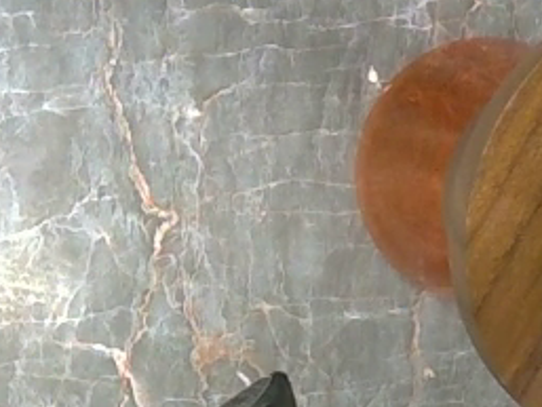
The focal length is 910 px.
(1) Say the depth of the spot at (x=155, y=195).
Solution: 30.5 cm.
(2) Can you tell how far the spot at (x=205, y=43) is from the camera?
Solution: Close to 30.1 cm.
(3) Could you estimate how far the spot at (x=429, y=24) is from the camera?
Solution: Close to 30.7 cm.
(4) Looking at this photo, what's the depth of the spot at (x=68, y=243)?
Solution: Around 30.5 cm.
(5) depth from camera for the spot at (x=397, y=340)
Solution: Close to 32.0 cm.
